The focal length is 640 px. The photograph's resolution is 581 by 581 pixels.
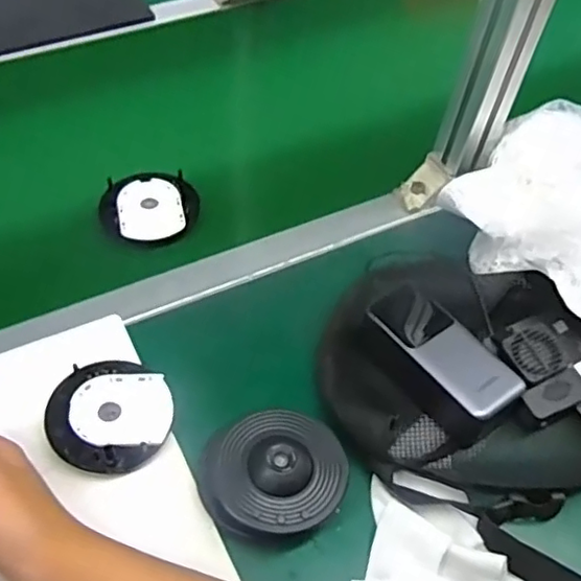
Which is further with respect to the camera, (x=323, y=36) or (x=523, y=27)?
(x=323, y=36)

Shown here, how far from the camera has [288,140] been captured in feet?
3.273

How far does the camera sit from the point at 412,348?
1.606 ft

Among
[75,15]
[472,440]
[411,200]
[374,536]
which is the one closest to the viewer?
[374,536]

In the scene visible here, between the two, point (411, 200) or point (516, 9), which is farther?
point (411, 200)

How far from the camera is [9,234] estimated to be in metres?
0.919

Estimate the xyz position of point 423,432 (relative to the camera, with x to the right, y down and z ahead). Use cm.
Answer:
(10.3, 11.1, 50.0)

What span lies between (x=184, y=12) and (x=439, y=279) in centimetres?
54.1

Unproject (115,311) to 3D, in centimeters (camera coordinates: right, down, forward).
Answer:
(-15.2, 1.9, 54.8)

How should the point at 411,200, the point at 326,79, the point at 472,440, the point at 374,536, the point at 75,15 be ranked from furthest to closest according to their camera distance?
the point at 326,79
the point at 75,15
the point at 411,200
the point at 472,440
the point at 374,536

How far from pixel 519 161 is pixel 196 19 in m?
0.491

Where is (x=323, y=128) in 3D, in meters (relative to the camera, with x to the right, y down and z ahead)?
(0.047, -0.240, 0.993)

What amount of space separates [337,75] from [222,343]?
1.839 feet

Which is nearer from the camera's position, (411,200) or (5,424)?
(5,424)

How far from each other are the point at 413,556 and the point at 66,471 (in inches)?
9.88

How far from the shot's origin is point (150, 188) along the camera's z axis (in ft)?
2.055

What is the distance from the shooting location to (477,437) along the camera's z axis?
0.505 m

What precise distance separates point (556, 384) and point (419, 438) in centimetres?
11.1

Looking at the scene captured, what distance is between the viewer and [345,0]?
3.032ft

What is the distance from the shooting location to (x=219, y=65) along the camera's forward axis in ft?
3.044

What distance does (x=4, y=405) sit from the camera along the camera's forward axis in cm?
46.7

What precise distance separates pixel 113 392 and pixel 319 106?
63.1cm

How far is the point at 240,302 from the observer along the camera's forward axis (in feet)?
2.021
